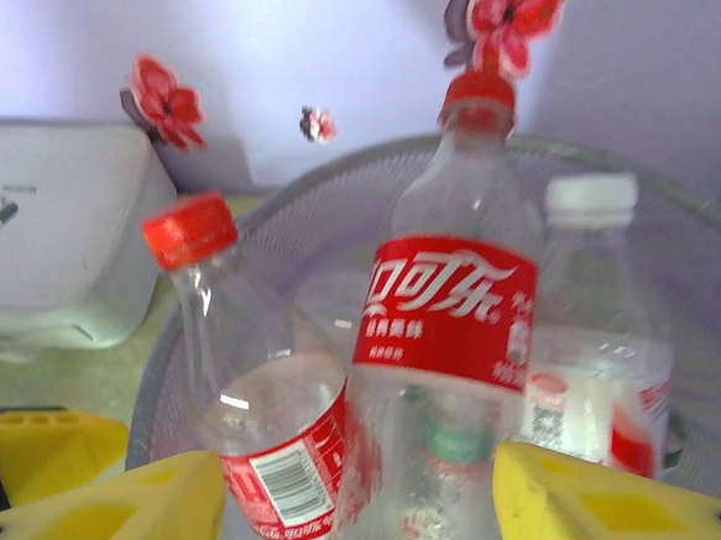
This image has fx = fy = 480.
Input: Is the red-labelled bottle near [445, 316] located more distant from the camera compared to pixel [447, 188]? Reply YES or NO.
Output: NO
